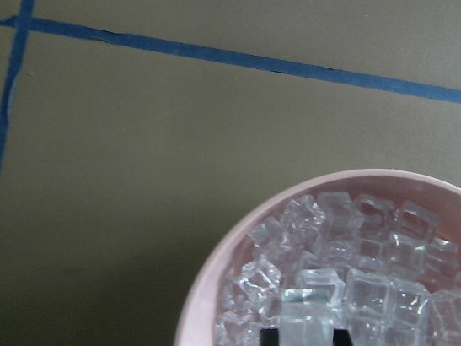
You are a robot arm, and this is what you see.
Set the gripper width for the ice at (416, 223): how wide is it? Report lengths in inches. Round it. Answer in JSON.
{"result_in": 1}
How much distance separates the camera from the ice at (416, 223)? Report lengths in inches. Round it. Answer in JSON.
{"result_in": 9}
